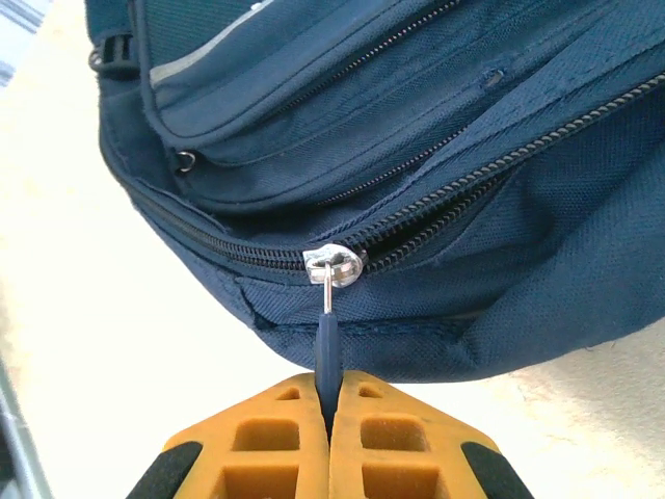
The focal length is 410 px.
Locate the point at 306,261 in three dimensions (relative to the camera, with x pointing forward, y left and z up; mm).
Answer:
(92, 5, -3)

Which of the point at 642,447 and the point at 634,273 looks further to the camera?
the point at 642,447

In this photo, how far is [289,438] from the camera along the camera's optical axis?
2.82 inches

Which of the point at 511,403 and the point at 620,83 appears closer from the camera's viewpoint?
the point at 620,83

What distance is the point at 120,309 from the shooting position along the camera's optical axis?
274 mm

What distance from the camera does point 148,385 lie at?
245mm

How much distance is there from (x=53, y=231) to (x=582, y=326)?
379 mm

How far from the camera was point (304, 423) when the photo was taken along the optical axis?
0.070 meters

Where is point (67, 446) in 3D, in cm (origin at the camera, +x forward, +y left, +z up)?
(26.9, 17.5, -13.2)

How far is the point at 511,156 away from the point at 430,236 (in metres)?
0.027

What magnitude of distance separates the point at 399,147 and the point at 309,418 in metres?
0.081

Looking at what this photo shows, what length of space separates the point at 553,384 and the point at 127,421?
9.21 inches

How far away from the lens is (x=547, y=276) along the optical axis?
10.0 centimetres

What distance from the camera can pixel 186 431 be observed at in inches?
2.64

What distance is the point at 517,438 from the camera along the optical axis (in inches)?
5.81

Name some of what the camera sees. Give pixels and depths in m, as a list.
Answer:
- silver slider [335,265]: 0.090 m

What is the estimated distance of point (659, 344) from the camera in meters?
0.134
